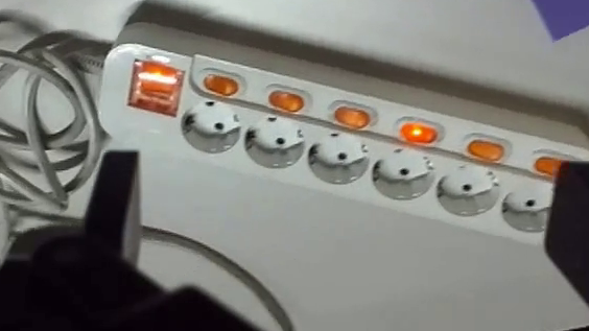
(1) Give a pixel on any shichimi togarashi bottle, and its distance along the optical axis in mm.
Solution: not in this picture
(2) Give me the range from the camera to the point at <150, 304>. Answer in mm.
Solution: 97
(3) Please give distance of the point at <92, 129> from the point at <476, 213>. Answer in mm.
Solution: 258
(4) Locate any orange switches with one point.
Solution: <352, 119>
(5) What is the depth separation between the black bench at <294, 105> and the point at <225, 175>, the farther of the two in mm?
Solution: not visible
